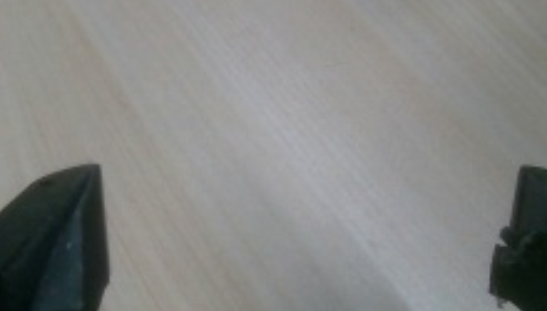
- Quick one: depth of the spot at (x=339, y=167)?
- 6.3 inches
- From where this photo was taken, how far away is the spot at (x=384, y=215)?
- 6.0 inches
- Say the depth of the spot at (x=299, y=143).
- 6.5 inches
- How far does the spot at (x=133, y=21) lie from the point of view of this shot?
- 7.5 inches
- Range to the spot at (x=438, y=36)?
- 7.1 inches
- How far apart, point to point, are the spot at (x=384, y=215) and the spot at (x=133, y=21)?
- 4.3 inches
- How far away from the viewer does the spot at (x=528, y=113) sit?
- 6.6 inches
- Please tell me the depth of the spot at (x=8, y=195) as seen from the camera.
- 6.3 inches
